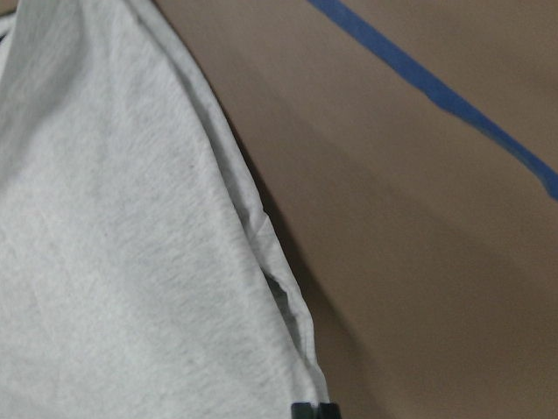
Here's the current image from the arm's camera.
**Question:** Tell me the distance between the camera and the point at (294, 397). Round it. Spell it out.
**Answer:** Seven inches

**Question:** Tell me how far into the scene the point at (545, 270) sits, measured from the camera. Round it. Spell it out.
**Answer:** Seven inches

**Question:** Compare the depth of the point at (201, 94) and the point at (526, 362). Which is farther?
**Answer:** The point at (201, 94)

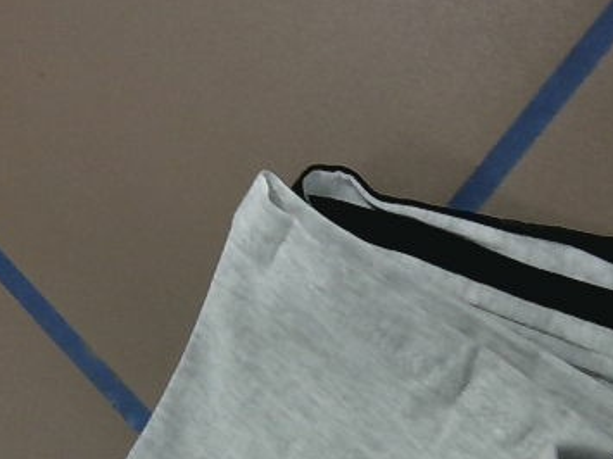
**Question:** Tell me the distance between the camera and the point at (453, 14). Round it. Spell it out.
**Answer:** Eleven inches

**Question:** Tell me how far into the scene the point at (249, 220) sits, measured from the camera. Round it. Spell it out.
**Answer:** Eleven inches

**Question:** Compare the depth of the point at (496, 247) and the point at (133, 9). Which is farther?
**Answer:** The point at (133, 9)

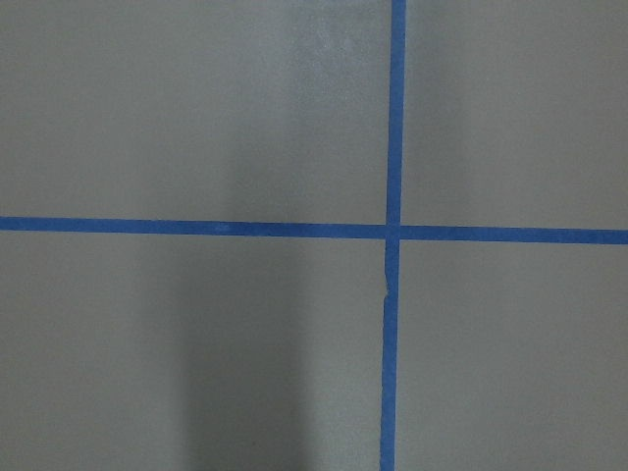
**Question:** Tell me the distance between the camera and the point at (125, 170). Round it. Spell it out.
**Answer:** Thirteen inches

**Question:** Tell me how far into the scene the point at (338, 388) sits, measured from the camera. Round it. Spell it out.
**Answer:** Thirteen inches

